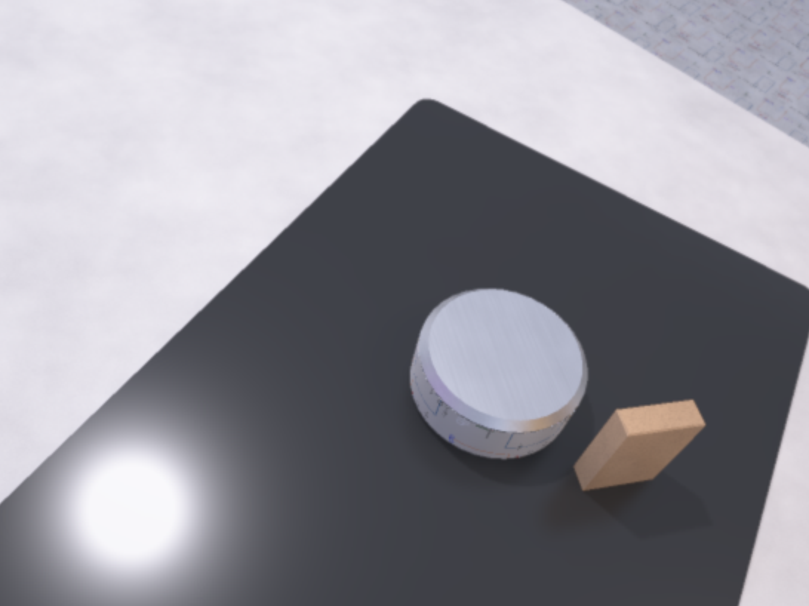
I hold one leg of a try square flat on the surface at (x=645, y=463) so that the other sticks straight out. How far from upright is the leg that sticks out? around 90 deg
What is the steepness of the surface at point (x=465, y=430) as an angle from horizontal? around 90 deg
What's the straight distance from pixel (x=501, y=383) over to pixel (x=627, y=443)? around 2.5 inches
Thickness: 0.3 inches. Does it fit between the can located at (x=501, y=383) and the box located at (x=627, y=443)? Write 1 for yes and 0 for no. 1
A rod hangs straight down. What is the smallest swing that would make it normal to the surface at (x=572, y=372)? around 0 deg
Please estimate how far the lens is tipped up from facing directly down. around 40 deg
